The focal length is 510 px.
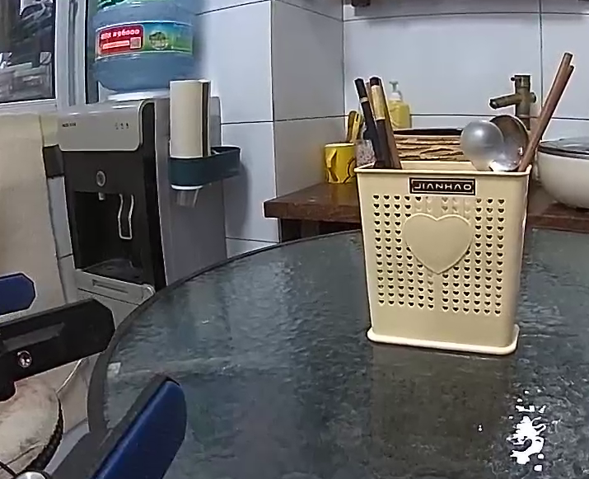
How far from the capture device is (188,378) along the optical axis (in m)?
0.418

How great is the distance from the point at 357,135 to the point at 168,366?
1.144 m

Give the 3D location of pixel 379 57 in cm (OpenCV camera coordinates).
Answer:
(24.3, -54.8, 144.6)

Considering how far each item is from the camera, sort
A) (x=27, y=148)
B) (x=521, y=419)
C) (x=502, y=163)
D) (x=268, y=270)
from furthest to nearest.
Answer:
(x=27, y=148) → (x=268, y=270) → (x=502, y=163) → (x=521, y=419)

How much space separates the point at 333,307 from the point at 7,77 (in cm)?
115.5

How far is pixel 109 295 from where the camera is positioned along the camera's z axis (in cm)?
122.6

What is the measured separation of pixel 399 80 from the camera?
143.3 cm

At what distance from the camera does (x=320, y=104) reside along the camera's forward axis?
1.405 meters

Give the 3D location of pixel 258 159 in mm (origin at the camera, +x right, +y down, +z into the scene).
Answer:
(-92, -197, 1253)

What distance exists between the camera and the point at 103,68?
1.144 m

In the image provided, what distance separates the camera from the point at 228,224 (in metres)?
1.347

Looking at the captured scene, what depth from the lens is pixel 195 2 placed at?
1.199 m

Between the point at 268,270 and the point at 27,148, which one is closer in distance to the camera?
the point at 268,270

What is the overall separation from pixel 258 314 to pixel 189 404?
7.05 inches

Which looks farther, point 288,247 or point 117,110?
point 117,110

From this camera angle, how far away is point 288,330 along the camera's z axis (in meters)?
0.502

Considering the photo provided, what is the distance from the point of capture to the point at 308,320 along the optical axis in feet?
1.713

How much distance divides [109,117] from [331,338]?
0.840 m

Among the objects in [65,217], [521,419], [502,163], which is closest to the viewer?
[521,419]

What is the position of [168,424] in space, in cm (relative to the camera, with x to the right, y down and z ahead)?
(-3.0, 4.2, 11.0)

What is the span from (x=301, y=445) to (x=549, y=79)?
126.7 cm

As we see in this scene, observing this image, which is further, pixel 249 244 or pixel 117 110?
pixel 249 244

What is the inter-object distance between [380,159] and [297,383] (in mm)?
213
